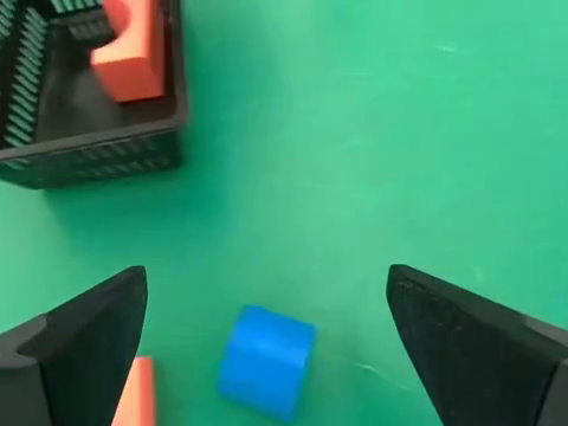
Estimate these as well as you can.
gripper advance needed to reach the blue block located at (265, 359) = 2 centimetres
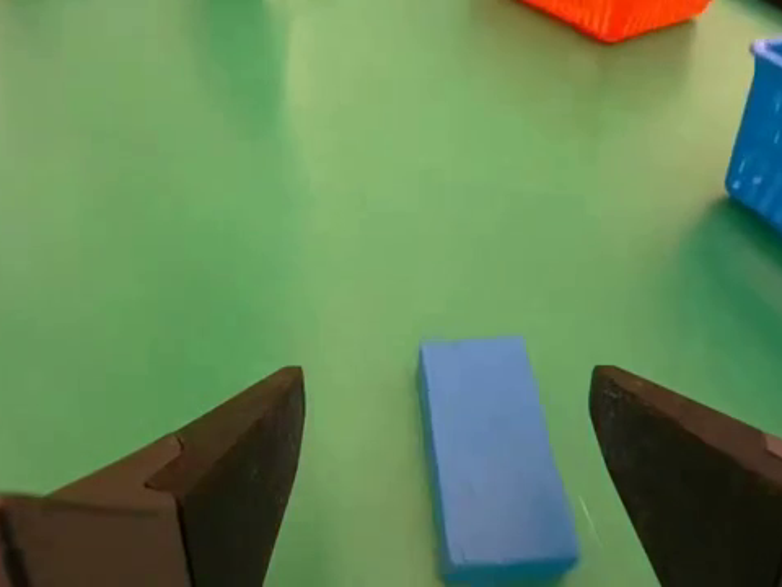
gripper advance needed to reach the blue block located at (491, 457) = 1 centimetre
